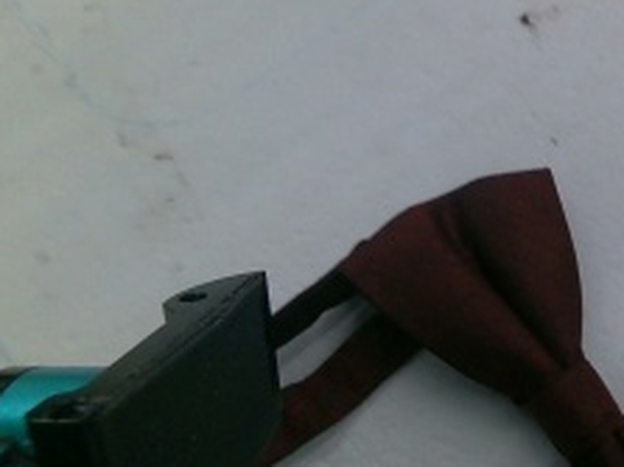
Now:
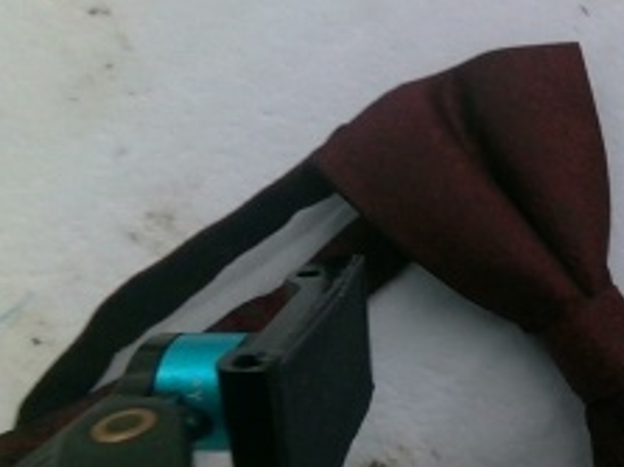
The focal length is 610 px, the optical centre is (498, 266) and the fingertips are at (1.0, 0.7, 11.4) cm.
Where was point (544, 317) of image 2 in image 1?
[530, 389]
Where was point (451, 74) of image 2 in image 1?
[449, 196]
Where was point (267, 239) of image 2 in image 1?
[299, 335]
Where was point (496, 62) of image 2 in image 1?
[485, 186]
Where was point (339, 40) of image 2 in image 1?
[358, 173]
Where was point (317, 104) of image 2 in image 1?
[340, 224]
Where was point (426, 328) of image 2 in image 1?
[435, 405]
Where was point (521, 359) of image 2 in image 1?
[515, 428]
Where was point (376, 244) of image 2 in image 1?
[392, 335]
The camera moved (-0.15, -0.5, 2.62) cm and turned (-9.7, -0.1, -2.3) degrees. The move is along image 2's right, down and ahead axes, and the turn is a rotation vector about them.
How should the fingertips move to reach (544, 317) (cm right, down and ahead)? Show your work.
In image 1: (530, 389)
Lens distortion: small
With the camera's turn undone = (530, 389) rotated by (9.7, 0.1, 2.3) degrees = (528, 285)
Disparity in y = 285 - 317 = -32 px
Pixels from centre = 285 - 266 = 19 px
Depth = (focal length * move down - pixels from centre * move ahead) / disparity = (610 * (-0.5) - 19 * 2.62) / (-32) = (-305 - 49.78) / (-32) = -354.78 / (-32) = 11.1 cm
Right of the camera = (x - centre x) * depth / focal length = (544 - 498) * 11.1 / 610 = 0.8 cm
Down from the camera = (y - centre y) * depth / focal length = (317 - 266) * 11.1 / 610 = 0.9 cm
From the fingertips = (right, down, depth) - fingertips = (0.8, 0.9, 11.1) - (1.0, 0.7, 11.4) = (-0.2, 0.2, -0.3) cm
Would closing now pinch that exact spot? yes
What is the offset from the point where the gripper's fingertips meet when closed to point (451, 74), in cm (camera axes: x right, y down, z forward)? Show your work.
In image 1: (449, 196)
Lens distortion: small, but the point shifts too little to triangulate reliably
Depth ≈ 12.0 cm
Right of the camera = (x - centre x) * depth / focal length = (451 - 498) * 12.0 / 610 = -0.9 cm
Down from the camera = (y - centre y) * depth / focal length = (74 - 266) * 12.0 / 610 = -3.8 cm
From the fingertips = (right, down, depth) - fingertips = (-0.9, -3.8, 12.0) - (1.0, 0.7, 11.4) = (-1.9, -4.5, 0.6) cm
Would closing now pinch that exact spot? no
